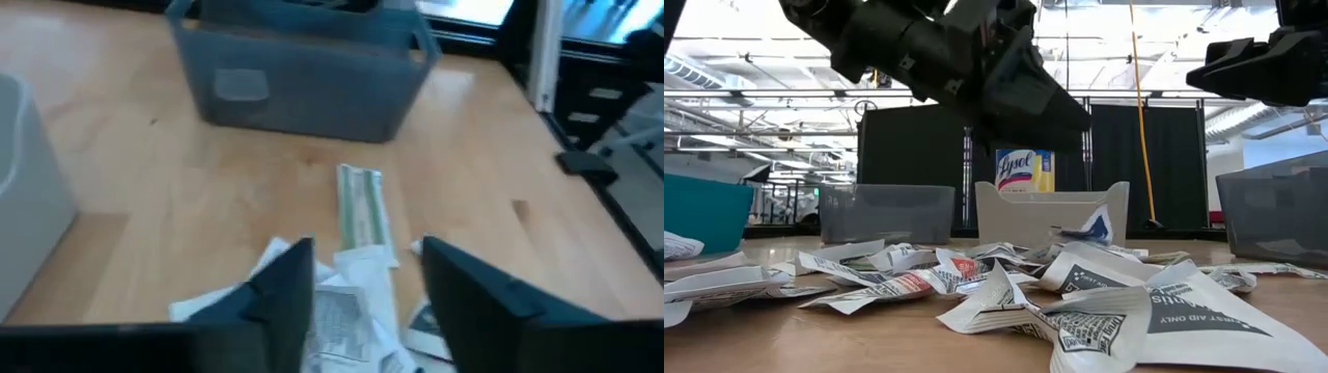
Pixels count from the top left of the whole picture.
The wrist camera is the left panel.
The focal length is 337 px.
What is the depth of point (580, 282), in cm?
23.1
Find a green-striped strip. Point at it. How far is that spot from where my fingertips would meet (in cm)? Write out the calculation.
Where the fingertips would meet: pixel (366, 248), depth ≈ 11.0 cm
Green-striped strip: pixel (361, 205), depth ≈ 24.4 cm
Ahead = object depth - fingertip depth = 24.4 - 11.0 = 13.4 cm
Right of the fingertips ≈ 0.9 cm
Down from the fingertips ≈ -0.8 cm
Distance = √(ahead² + right² + down²) = √(13.4² + 0.9² + (-0.8)²) = 13.5 cm
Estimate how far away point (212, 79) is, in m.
0.247
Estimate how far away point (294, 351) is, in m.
0.077
